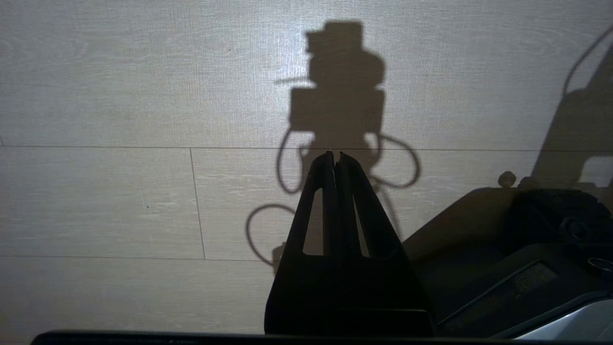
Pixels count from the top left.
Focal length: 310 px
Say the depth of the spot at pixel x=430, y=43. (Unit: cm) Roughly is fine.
40

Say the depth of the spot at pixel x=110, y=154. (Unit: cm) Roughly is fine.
46

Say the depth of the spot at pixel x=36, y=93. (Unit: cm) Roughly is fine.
43

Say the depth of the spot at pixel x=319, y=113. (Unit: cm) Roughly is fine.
44

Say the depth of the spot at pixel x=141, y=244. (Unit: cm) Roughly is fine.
52

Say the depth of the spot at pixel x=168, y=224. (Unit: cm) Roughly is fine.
50

